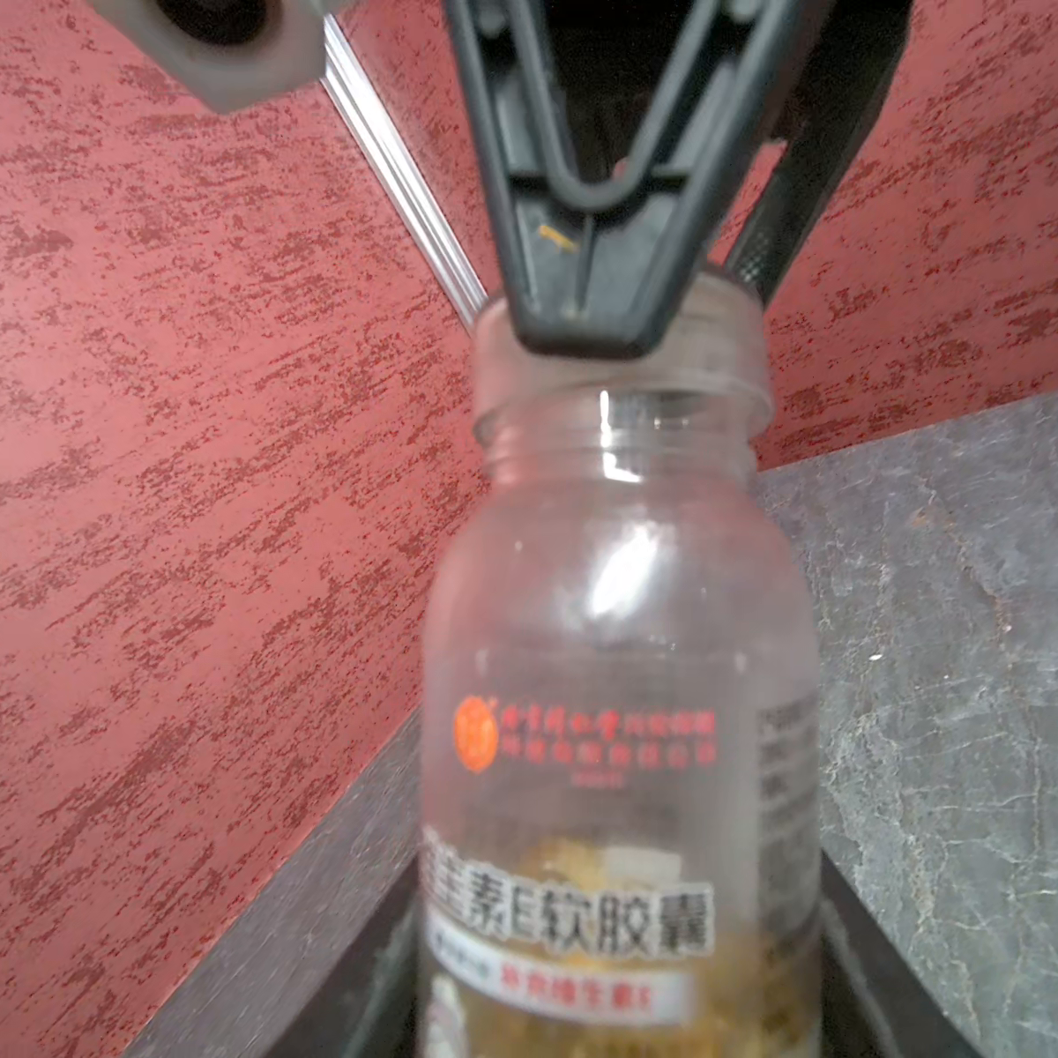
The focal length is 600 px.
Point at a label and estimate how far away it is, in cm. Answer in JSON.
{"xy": [578, 994], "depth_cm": 5.5}
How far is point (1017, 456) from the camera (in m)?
0.42
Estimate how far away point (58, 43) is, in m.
0.48
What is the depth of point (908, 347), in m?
0.56
